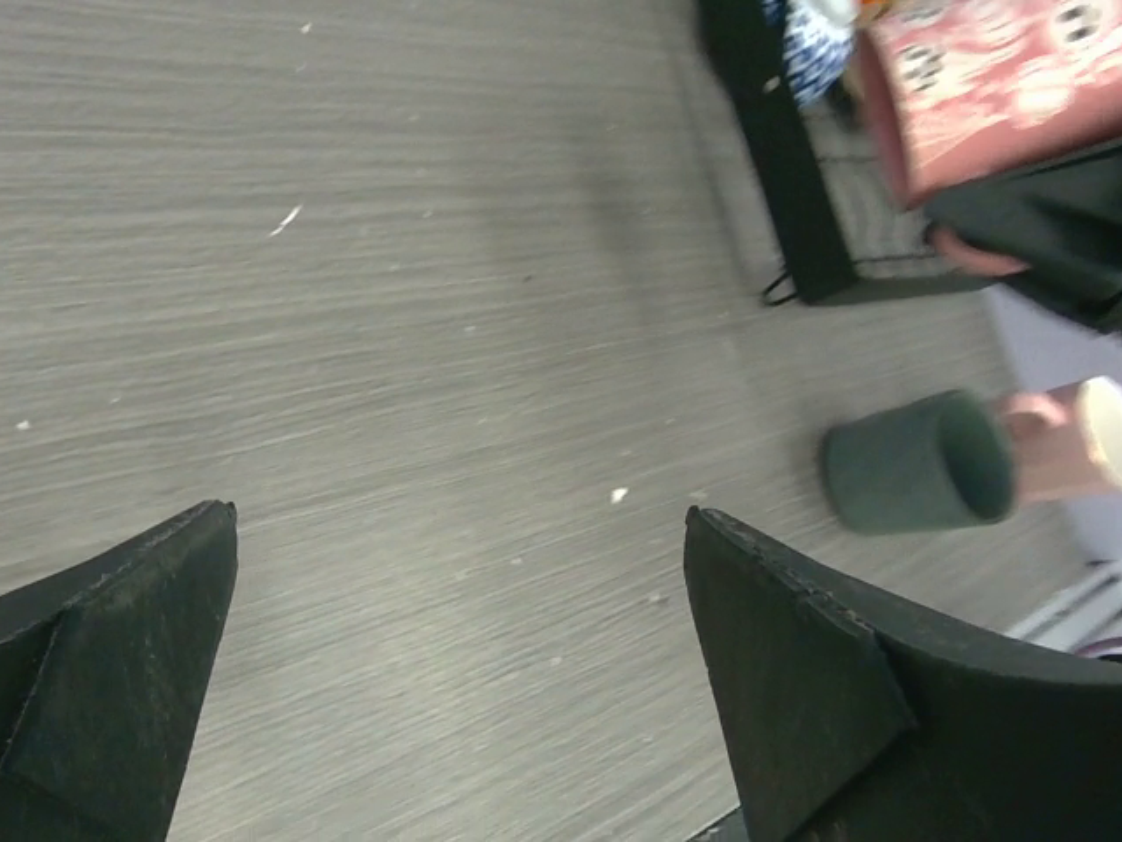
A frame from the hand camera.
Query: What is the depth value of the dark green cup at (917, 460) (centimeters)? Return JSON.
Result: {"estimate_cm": 47.4}
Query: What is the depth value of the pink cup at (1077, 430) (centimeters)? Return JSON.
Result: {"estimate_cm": 51.5}
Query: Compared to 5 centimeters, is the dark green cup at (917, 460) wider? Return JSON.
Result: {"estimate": true}
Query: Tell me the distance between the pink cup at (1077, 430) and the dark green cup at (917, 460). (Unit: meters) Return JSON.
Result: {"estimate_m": 0.142}
